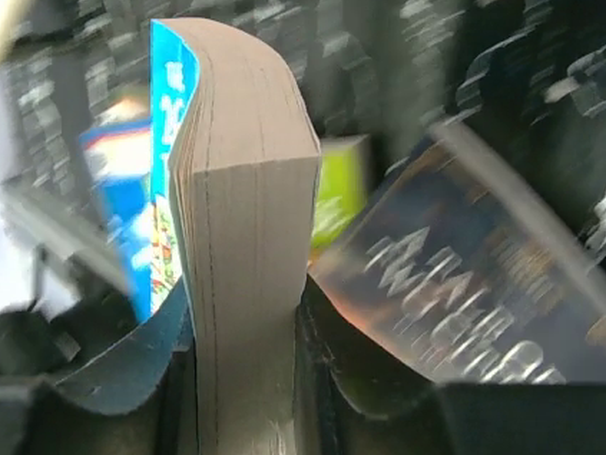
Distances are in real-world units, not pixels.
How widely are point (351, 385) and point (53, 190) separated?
638 mm

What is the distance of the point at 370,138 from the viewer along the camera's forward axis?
313 mm

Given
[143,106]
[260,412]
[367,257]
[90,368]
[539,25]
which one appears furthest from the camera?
[143,106]

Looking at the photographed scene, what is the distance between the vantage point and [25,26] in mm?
540

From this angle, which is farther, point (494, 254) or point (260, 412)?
point (494, 254)

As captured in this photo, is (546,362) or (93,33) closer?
(546,362)

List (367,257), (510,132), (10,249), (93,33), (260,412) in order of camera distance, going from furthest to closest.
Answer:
(10,249)
(93,33)
(367,257)
(510,132)
(260,412)

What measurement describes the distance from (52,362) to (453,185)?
422 mm

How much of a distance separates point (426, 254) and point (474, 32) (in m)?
0.103

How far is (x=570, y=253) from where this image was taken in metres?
0.239

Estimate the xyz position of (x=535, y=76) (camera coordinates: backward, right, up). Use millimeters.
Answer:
(-245, 99, 64)

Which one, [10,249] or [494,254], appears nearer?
[494,254]

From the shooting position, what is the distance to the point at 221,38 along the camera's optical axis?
119mm

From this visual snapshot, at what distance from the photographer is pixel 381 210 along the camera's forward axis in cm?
28.2

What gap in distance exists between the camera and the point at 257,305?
103 millimetres

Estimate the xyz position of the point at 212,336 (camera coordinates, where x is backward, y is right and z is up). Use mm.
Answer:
(-102, -17, -20)

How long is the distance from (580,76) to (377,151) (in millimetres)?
108

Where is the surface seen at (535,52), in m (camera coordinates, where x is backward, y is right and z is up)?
(-0.241, 0.097, 0.074)

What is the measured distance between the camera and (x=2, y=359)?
505 mm

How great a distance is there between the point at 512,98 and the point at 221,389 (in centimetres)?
20.3

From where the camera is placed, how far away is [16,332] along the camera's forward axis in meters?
0.515

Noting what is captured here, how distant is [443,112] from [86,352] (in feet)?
1.449

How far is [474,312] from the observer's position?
0.871 ft
